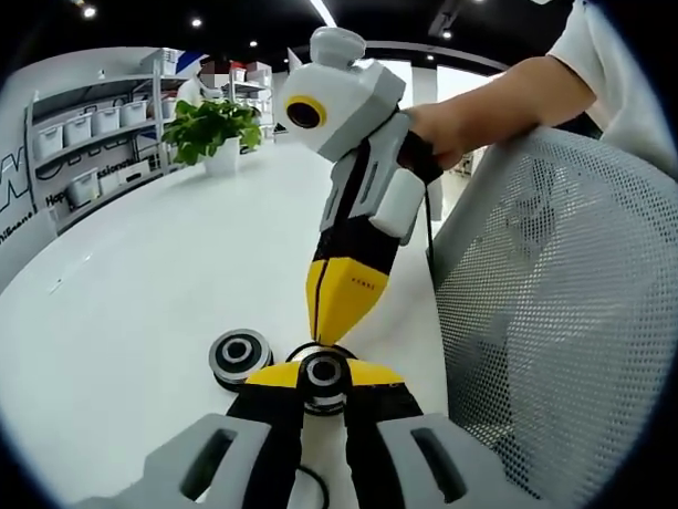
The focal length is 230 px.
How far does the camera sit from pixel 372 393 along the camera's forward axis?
0.076 metres

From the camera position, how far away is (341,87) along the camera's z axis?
10.7 cm

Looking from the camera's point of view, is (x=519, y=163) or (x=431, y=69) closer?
(x=519, y=163)

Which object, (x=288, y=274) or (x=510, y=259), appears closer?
(x=510, y=259)

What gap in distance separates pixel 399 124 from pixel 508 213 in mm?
138

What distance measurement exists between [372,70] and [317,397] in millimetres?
193

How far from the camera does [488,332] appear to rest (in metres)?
0.143

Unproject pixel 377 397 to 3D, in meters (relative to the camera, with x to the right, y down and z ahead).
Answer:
(0.014, 0.052, 0.073)

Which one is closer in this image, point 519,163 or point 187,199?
point 519,163

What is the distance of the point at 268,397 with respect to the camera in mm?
71

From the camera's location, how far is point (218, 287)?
0.693 feet

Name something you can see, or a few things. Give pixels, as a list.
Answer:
- ring (300,350)

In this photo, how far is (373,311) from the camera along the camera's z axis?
0.188m

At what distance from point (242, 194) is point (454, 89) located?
5761 mm

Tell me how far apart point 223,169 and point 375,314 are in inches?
29.27

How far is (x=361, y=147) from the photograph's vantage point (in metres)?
0.146

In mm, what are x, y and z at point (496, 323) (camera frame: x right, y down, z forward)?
(117, 51, 141)

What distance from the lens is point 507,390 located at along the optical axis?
0.103 m
